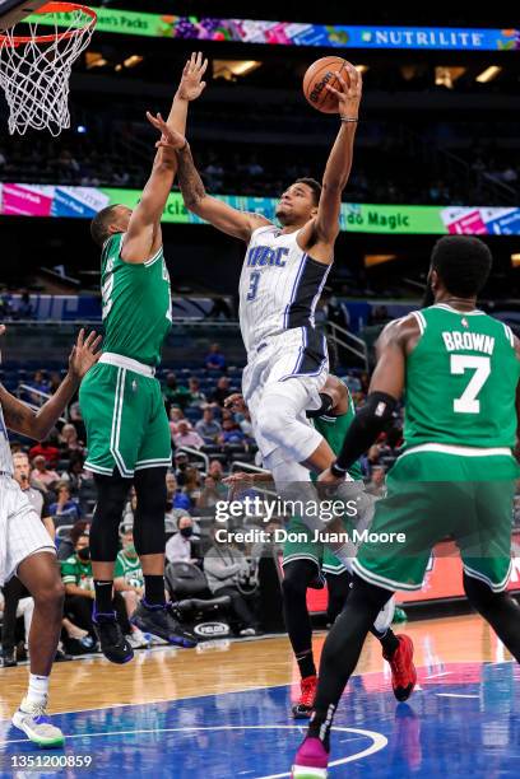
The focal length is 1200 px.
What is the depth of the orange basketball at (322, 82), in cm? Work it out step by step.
Endpoints: (327, 56), (327, 114)
True size ≈ 35.0 cm
Size in pixels = 114 - 56 = 58 px
Distance from the camera = focal length · true size / size in pixels = 1200 · 35.0 / 58 = 724.1 cm
